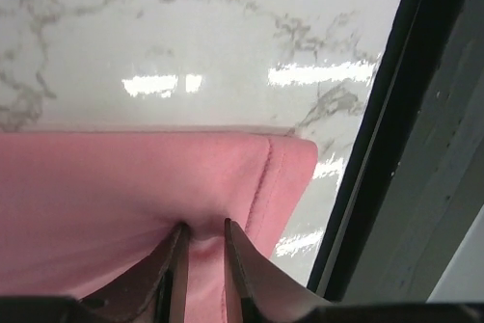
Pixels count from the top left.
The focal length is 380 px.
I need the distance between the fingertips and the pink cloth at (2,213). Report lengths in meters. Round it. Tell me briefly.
Close to 0.07 m.
